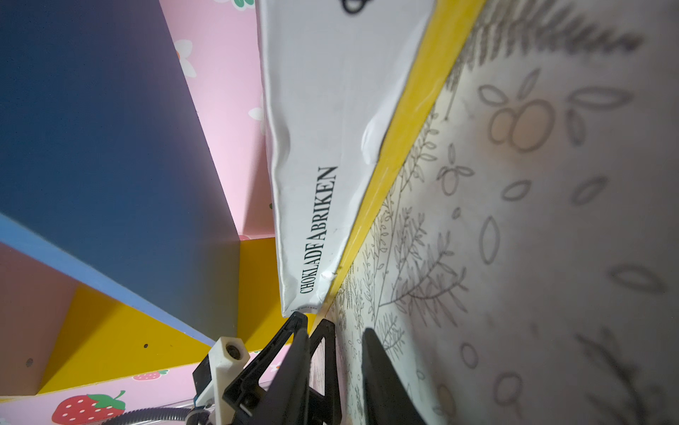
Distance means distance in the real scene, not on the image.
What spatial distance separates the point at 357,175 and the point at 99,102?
0.158 meters

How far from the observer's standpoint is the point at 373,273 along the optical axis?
12.1 centimetres

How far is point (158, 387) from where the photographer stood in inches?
28.80

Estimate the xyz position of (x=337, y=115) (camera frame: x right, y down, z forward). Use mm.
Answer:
(0, -26, 73)

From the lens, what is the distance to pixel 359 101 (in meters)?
0.070

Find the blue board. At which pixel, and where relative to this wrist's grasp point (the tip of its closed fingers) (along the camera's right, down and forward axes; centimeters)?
(110,147), offset (-13.6, -8.5, 5.0)

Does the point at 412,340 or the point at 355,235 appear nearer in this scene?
the point at 412,340

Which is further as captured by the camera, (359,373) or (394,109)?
(359,373)

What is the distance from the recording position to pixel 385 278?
0.350ft

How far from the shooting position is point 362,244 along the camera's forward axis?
13.8cm

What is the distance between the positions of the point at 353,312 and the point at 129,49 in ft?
0.776

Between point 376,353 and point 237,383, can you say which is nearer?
point 376,353

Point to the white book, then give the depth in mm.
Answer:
(323, 147), 81 mm

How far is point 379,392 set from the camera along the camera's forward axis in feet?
0.208

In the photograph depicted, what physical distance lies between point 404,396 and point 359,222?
7.3 centimetres

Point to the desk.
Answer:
(533, 221)

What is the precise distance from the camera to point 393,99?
72 mm

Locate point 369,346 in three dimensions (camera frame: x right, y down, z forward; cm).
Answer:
(1.1, 4.5, 8.1)

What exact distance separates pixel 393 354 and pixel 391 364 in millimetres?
32

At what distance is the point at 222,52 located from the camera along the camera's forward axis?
1.129 ft
